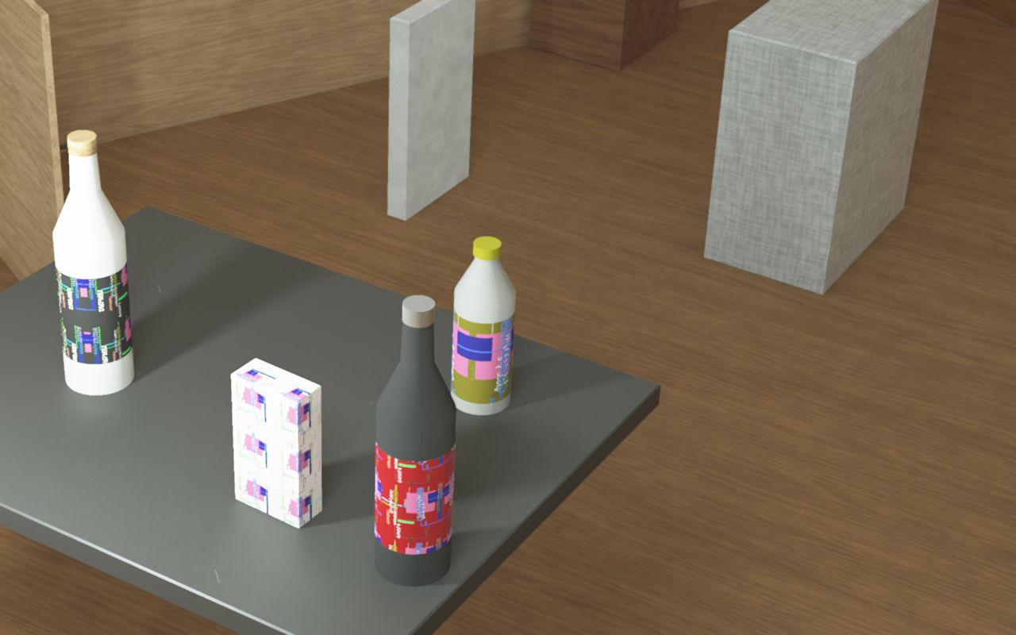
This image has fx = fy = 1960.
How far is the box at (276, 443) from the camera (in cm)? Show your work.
True size ≈ 9.3 cm
Endpoints: (234, 443), (321, 443)
Size in pixels = 321 − 234 = 87 px
Distance from the camera = focal length × true size / size in pixels = 1960 × 9.3 / 87 = 209.5 cm
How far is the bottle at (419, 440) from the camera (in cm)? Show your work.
True size ≈ 7.5 cm
Endpoints: (375, 440), (455, 441)
Size in pixels = √((455 − 375)² + (441 − 440)²) = 80 px
Distance from the camera = focal length × true size / size in pixels = 1960 × 7.5 / 80 = 183.8 cm
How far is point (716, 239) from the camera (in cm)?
403.6
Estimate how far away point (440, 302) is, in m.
3.88
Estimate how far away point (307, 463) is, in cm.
196.8
